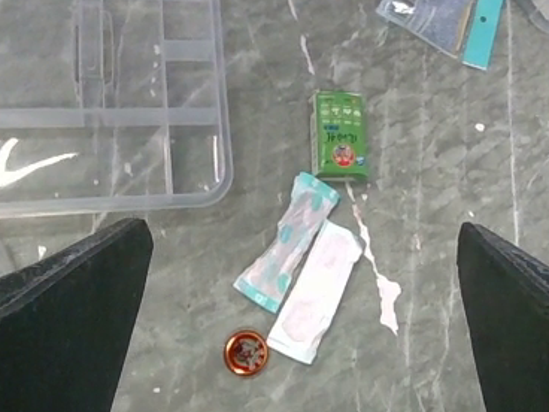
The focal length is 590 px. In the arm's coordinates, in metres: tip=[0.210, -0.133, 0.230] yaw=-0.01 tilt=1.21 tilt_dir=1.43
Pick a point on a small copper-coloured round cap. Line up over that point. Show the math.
Small copper-coloured round cap: at (245, 350)
Spot straight below the gripper: (213, 305)
Offset right in the picture ~ 0.019 m
Offset up in the picture ~ -0.025 m
Picture right, in the arm's axes = (cos(yaw), sin(yaw)) = (cos(-0.01), sin(-0.01)) = (1.000, -0.010)
Picture up, in the arm's axes = (-sin(yaw), cos(yaw)) = (0.010, 1.000)
Move = offset right * picture right + offset up * picture up = 0.019 * (1.000, -0.010) + (-0.025) * (0.010, 1.000) = (0.019, -0.025) m
New position = tip + move = (0.210, -0.133) + (0.019, -0.025) = (0.229, -0.158) m
Length of the move = sqrt(0.019**2 + (-0.025)**2) = 0.031 m
Lined up before the move (within 0.02 m)? 0.031 >= 0.02, so no
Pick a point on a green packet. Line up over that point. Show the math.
Green packet: at (337, 121)
Spot straight below the gripper: (213, 305)
Offset right in the picture ~ 0.071 m
Offset up in the picture ~ 0.118 m
Picture right, in the arm's axes = (cos(yaw), sin(yaw)) = (cos(-0.01), sin(-0.01)) = (1.000, -0.010)
Picture up, in the arm's axes = (-sin(yaw), cos(yaw)) = (0.010, 1.000)
Move = offset right * picture right + offset up * picture up = 0.071 * (1.000, -0.010) + 0.118 * (0.010, 1.000) = (0.072, 0.117) m
New position = tip + move = (0.210, -0.133) + (0.072, 0.117) = (0.282, -0.016) m
Length of the move = sqrt(0.072**2 + 0.117**2) = 0.137 m
Lined up before the move (within 0.02 m)? 0.137 >= 0.02, so no
